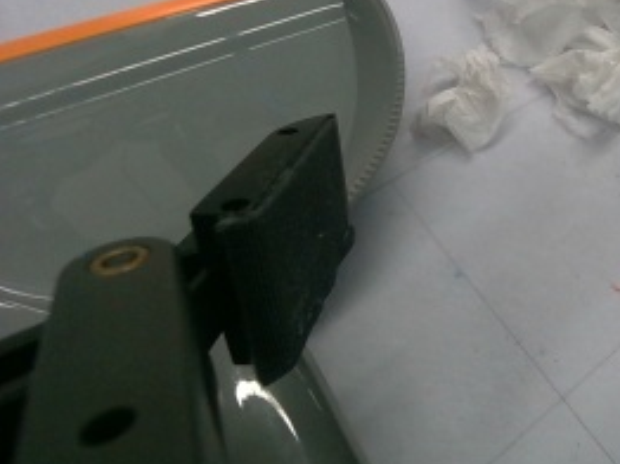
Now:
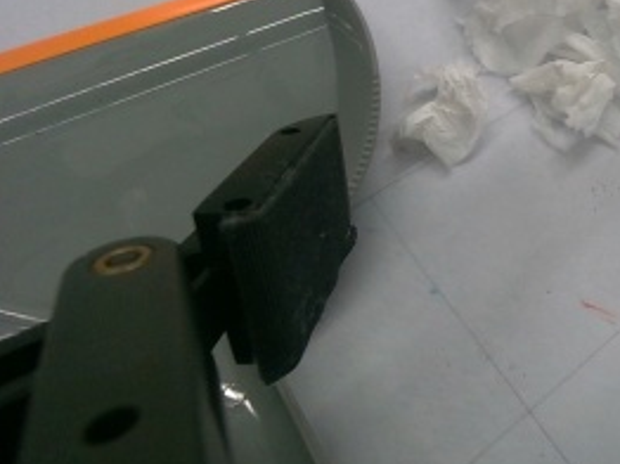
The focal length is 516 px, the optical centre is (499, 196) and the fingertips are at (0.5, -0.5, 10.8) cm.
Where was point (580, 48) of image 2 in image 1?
[599, 40]
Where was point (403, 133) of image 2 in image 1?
[426, 116]
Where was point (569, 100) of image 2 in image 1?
[590, 87]
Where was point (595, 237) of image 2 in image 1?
out of view
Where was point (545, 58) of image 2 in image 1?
[564, 49]
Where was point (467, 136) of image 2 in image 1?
[490, 120]
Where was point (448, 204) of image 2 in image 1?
[471, 189]
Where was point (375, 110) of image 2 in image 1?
[397, 97]
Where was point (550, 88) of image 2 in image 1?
[571, 77]
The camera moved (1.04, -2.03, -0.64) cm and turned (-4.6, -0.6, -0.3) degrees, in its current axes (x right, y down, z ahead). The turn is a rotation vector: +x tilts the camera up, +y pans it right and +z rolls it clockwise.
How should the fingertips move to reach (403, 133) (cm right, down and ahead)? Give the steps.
Same point in image 1: (426, 116)
Lens distortion: small
Without the rotation = (426, 116) rotated by (4.6, 0.6, 0.3) degrees = (431, 73)
Disparity in y = 73 − 133 = -60 px
Pixels from centre = 73 − 196 = -123 px
Depth = (focal length × move down − pixels from centre × move ahead) ÷ disparity = (516 × (-2.03) − (-123) × (-0.64)) ÷ (-60) = (-1047.48 − 78.72) ÷ (-60) = -1126.2 ÷ (-60) = 18.8 cm
Right of the camera = (x − centre x) × depth ÷ focal length = (403 − 499) × 18.8 ÷ 516 = -3.5 cm
Down from the camera = (y − centre y) × depth ÷ focal length = (133 − 196) × 18.8 ÷ 516 = -2.3 cm
From the fingertips = (right, down, depth) − fingertips = (-3.5, -2.3, 18.8) − (0.5, -0.5, 10.8) = (-4.0, -1.8, 8.0) cm
If I closed now, would that point be between the fingertips? no
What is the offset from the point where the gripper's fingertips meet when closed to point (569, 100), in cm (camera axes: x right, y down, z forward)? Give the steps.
Same point in image 1: (590, 87)
Lens distortion: small
Without the rotation = (590, 87) rotated by (4.6, 0.6, 0.3) degrees = (598, 43)
Disparity in y = 43 − 100 = -57 px
Pixels from centre = 43 − 196 = -153 px
Depth = (focal length × move down − pixels from centre × move ahead) ÷ disparity = (516 × (-2.03) − (-153) × (-0.64)) ÷ (-57) = (-1047.48 − 97.92) ÷ (-57) = -1145.4 ÷ (-57) = 20.1 cm
Right of the camera = (x − centre x) × depth ÷ focal length = (569 − 499) × 20.1 ÷ 516 = 2.7 cm
Down from the camera = (y − centre y) × depth ÷ focal length = (100 − 196) × 20.1 ÷ 516 = -3.7 cm
From the fingertips = (right, down, depth) − fingertips = (2.7, -3.7, 20.1) − (0.5, -0.5, 10.8) = (2.2, -3.2, 9.3) cm
If I closed now, would that point be between the fingertips? no
